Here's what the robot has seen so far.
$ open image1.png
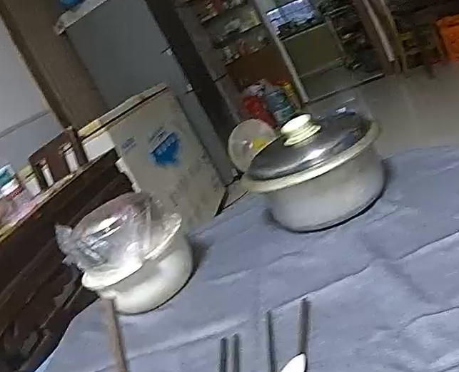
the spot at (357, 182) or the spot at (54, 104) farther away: The spot at (54, 104)
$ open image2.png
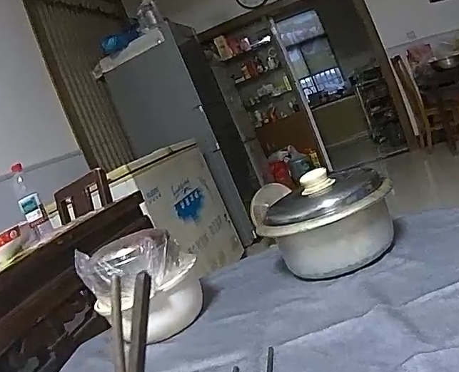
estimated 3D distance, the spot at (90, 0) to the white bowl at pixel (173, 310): 11.9 feet
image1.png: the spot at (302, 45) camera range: 15.9 feet
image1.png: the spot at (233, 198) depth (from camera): 9.4 feet
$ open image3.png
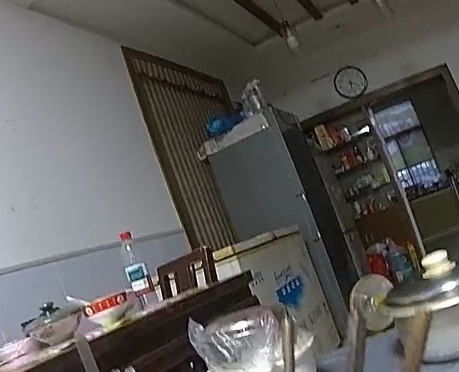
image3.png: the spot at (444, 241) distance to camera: 14.9 feet
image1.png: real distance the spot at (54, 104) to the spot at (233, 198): 4.4 feet
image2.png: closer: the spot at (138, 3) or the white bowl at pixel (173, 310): The white bowl at pixel (173, 310)
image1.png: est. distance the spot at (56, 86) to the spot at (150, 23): 2.5 feet
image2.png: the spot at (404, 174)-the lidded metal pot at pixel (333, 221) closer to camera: The lidded metal pot at pixel (333, 221)
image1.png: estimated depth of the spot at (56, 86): 9.1 feet
